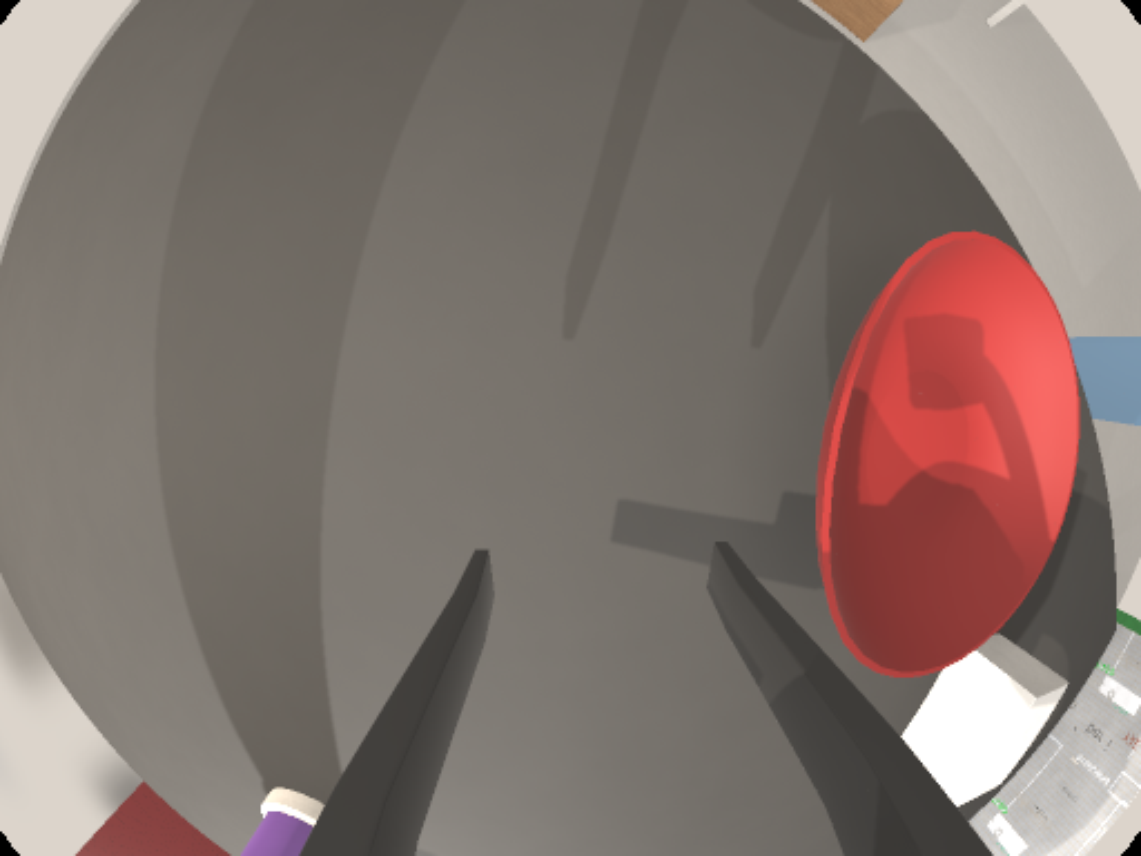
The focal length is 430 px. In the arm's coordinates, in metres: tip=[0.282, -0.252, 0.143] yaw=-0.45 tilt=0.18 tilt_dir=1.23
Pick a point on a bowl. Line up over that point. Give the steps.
Bowl: at (946, 455)
Spot straight below the gripper: (595, 518)
Gap right in the image: about 0.177 m
Gap up in the image: about 0.019 m
Image right, in the arm's axes = (cos(yaw), sin(yaw)) = (cos(-0.45), sin(-0.45)) = (0.900, -0.435)
Image up, in the arm's axes = (-sin(yaw), cos(yaw)) = (0.435, 0.900)
Move = gap right * image right + gap up * image up = 0.177 * (0.900, -0.435) + 0.019 * (0.435, 0.900) = (0.168, -0.060) m
Goal = tip + move = (0.282, -0.252) + (0.168, -0.060) = (0.450, -0.312) m
Distance to move = sqrt(0.168^2 + (-0.060)^2) = 0.178 m
Lined up already (within 0.02 m)? 0.178 >= 0.02, so no
